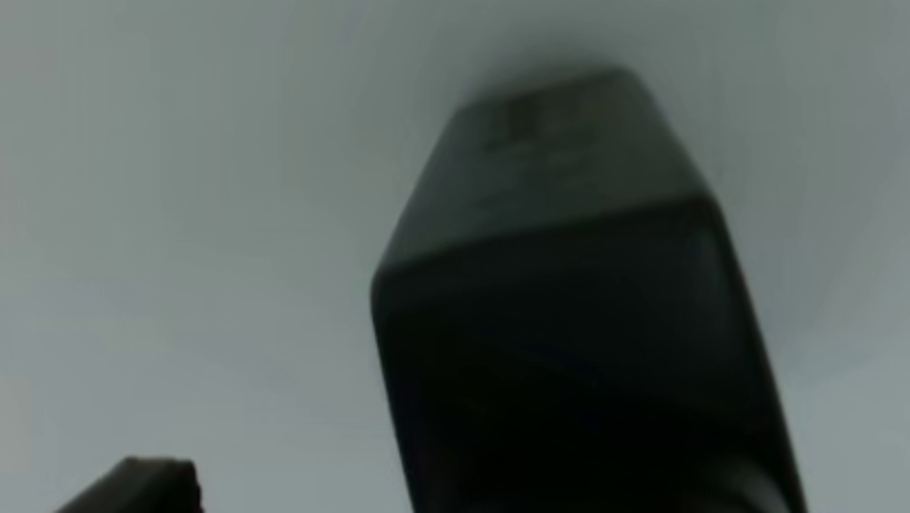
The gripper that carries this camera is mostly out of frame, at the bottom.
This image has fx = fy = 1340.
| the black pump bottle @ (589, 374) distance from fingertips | 1.5 centimeters. |
